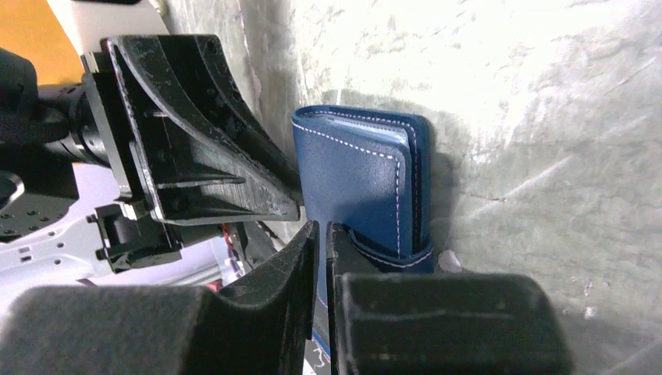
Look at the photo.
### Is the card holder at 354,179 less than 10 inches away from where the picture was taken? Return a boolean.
true

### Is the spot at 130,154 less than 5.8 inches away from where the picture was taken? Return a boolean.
false

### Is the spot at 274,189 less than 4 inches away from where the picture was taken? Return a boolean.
false

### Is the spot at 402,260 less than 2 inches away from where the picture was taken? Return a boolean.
false

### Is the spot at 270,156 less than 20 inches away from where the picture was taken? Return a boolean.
true

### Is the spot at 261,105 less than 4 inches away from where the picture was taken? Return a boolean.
false

